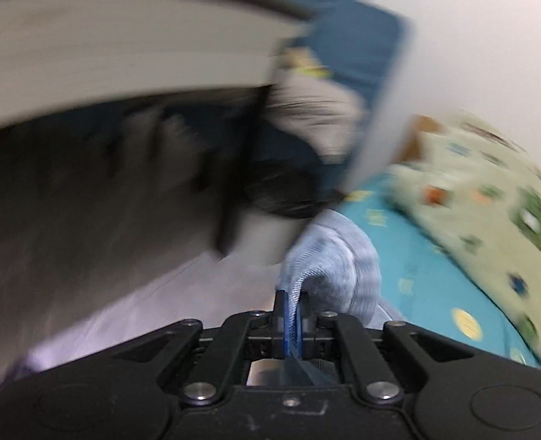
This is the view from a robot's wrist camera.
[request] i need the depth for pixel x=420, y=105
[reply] Along the camera's viewing axis, pixel x=420, y=105 is 102.1 centimetres out.
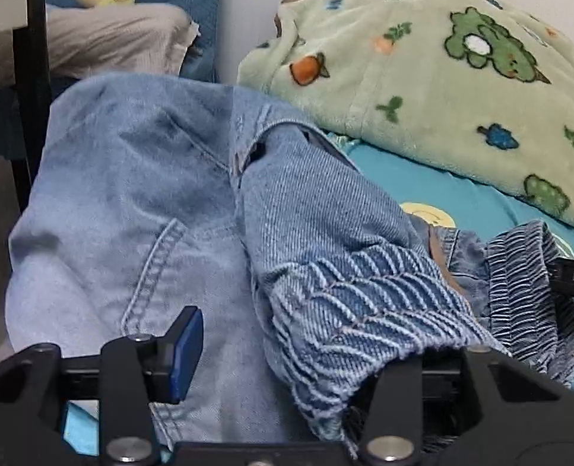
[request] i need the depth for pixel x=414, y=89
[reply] Along the camera's viewing axis, pixel x=414, y=89 is 56.9 centimetres out.
